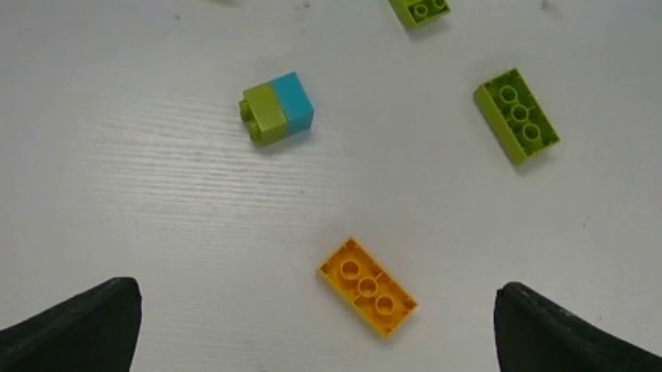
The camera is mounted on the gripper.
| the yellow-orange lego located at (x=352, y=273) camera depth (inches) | 15.8 |
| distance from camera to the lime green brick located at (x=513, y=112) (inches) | 17.0 |
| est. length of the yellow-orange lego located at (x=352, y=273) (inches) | 2.4 |
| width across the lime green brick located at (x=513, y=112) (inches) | 1.4 |
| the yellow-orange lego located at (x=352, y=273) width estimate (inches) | 1.2 |
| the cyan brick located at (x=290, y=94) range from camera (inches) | 15.9 |
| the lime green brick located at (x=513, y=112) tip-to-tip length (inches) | 2.5 |
